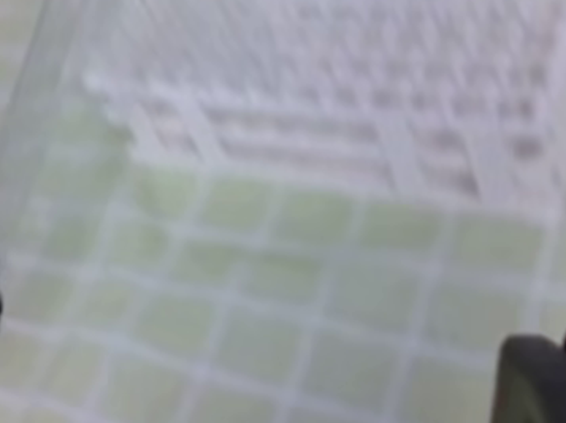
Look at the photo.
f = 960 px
Operator: camera to pixel (45, 45) distance pls
Round it.
Robot: About 26 in
Operator: what depth is pixel (287, 132) at
Round it.
Robot: About 19 in
Operator: how about pixel (213, 330), is it farther than 40 in from the camera
Write 1 for yes and 0 for no.
Robot: 0
Operator: What distance separates pixel (386, 187) from the camera? Round it.
Robot: About 19 in
Operator: Where along the depth axis is pixel (186, 108), counting from the camera? Round it.
Robot: About 20 in
Operator: From pixel (314, 29), how far is pixel (198, 374)? Round it.
Robot: About 7 in
Operator: How far into the scene is pixel (198, 374), counting from the camera? Round it.
Robot: About 19 in
